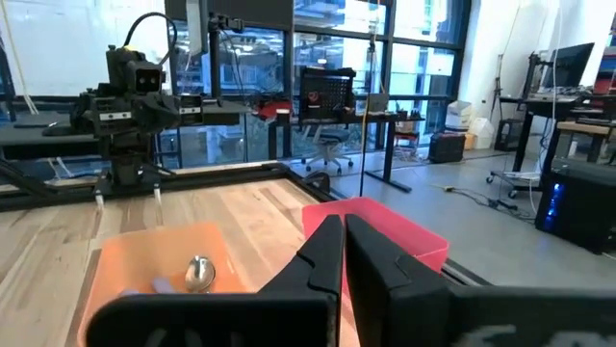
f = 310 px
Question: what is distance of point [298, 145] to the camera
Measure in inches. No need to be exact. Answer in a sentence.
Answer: Point [298, 145] lies at roughly 157 in from the camera.

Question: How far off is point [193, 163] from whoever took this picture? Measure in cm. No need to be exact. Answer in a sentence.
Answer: Point [193, 163] lies at roughly 363 cm from the camera.

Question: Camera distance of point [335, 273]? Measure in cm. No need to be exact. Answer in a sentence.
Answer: Relative to the camera, point [335, 273] sits at a depth of 6 cm.

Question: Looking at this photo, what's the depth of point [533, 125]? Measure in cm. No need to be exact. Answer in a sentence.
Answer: The depth of point [533, 125] is 390 cm.

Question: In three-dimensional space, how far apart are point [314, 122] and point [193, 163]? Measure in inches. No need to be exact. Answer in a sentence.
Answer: A straight line from point [314, 122] to point [193, 163] would be 71 in long.

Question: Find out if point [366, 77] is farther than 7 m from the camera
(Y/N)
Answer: N

